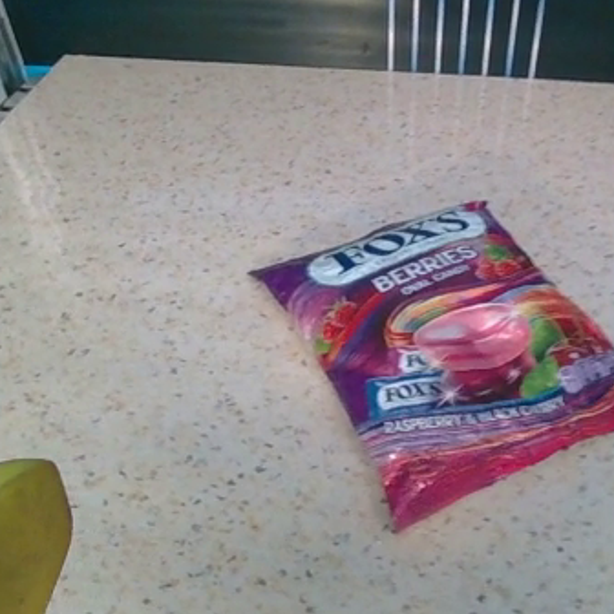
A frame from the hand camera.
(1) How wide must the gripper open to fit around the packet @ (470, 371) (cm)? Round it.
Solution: 11 cm
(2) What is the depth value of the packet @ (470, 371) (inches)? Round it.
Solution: 12 in
